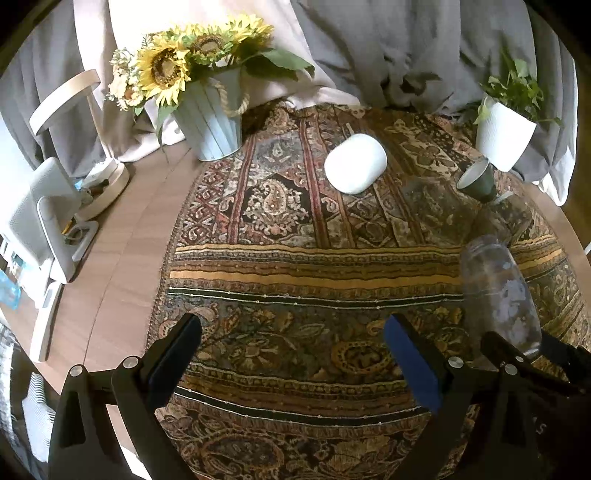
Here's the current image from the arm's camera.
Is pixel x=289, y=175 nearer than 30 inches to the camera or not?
yes

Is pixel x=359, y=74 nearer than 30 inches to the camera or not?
yes

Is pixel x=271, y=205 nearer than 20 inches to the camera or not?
yes

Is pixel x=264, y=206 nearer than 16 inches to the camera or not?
yes

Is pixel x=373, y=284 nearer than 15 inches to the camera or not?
yes

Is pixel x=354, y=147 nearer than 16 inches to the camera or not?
yes

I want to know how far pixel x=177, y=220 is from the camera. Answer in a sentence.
It's about 11 inches away.

